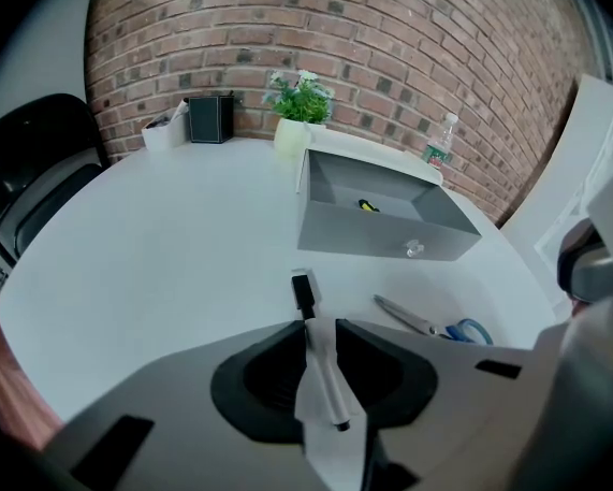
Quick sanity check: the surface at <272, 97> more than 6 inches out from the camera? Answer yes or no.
Yes.
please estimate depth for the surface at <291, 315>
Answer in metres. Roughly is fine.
~0.11 metres.
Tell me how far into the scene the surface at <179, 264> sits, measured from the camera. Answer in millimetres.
~123 millimetres.
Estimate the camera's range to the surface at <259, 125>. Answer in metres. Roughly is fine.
~0.39 metres.
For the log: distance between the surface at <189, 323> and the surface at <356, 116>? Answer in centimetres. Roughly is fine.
~56 centimetres.
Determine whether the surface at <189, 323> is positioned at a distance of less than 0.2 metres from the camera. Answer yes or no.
Yes.
